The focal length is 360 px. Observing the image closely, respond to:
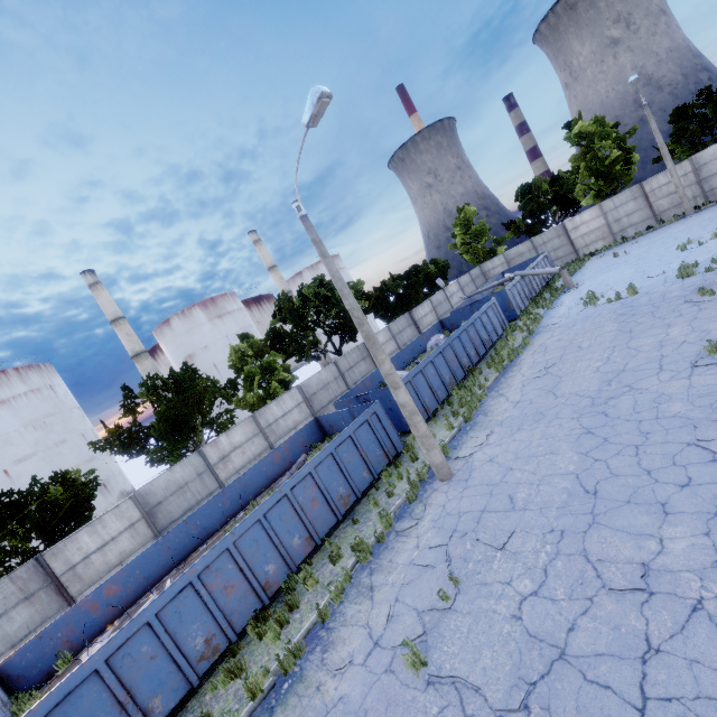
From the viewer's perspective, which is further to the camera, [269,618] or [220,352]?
[220,352]

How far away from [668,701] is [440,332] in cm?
2206

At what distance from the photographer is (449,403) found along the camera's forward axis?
15734 mm

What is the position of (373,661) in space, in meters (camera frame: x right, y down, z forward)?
(0.27, 5.43, 6.42)

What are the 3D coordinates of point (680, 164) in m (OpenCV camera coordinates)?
(23.51, -14.19, 26.17)

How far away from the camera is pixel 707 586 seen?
16.1 feet

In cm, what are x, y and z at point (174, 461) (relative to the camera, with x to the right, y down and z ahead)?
(-881, 490, 1714)

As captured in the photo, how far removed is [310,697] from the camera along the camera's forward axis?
21.0ft

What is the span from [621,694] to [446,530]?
4334mm

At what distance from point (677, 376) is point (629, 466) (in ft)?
12.5

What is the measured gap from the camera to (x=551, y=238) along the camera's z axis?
1304 inches

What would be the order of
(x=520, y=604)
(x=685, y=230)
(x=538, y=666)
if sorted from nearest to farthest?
(x=538, y=666), (x=520, y=604), (x=685, y=230)

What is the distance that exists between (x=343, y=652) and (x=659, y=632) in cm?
516

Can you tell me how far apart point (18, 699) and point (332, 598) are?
8149mm

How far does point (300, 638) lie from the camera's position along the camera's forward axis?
7699 mm

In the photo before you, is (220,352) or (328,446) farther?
(220,352)

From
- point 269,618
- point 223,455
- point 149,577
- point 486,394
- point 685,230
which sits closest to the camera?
point 269,618

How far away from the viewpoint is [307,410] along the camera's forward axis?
64.7 feet

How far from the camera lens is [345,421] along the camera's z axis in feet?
50.2

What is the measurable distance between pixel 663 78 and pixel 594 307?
93856mm

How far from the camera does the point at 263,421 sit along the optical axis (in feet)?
58.7

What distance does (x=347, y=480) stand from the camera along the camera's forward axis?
11.7 meters

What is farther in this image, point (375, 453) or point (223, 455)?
point (223, 455)
